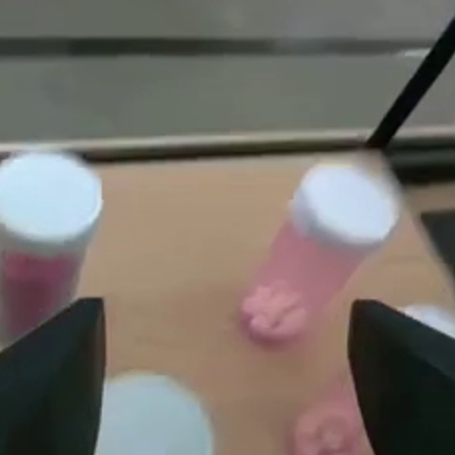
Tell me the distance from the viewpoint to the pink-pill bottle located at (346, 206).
around 17 cm
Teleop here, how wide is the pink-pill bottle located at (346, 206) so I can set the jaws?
around 2 cm
